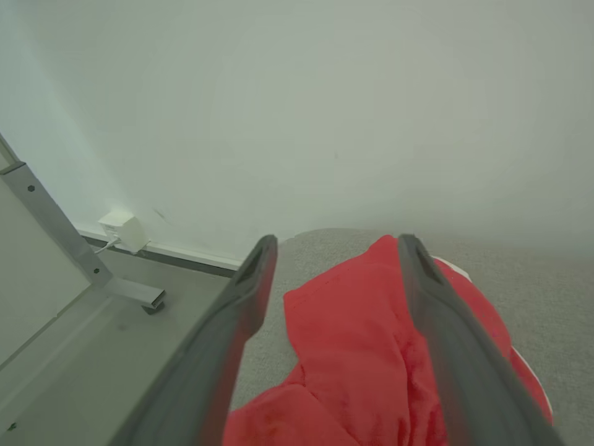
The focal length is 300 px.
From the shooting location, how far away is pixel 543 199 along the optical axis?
329 mm

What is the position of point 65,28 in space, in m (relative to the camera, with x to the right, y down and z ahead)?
(-0.382, -0.322, 0.530)

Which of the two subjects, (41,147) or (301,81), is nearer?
(301,81)

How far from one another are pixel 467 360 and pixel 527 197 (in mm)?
383

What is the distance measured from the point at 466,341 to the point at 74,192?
94.7 cm

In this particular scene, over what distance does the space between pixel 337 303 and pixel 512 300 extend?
5.88 inches

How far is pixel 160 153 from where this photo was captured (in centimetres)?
58.8

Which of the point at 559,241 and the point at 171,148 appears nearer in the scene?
the point at 559,241

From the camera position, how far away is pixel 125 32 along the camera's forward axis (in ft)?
1.58

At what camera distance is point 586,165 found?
29.2cm

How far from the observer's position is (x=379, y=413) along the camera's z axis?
0.14m

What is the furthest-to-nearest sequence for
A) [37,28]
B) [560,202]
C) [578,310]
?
[37,28]
[560,202]
[578,310]

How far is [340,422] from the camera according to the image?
0.466 feet

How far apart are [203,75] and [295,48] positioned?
0.511ft

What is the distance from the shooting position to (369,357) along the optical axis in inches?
7.03

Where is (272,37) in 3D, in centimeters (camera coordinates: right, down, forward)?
(-2.9, -23.5, 38.6)

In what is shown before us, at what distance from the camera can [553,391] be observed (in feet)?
0.52

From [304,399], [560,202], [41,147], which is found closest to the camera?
[304,399]

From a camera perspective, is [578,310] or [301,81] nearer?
[578,310]

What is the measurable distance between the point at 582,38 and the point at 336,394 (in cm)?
38.5

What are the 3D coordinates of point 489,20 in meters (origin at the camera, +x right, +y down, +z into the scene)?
(0.194, -0.206, 0.277)

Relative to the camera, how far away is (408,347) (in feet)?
0.60

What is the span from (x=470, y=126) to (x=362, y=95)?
13.7cm
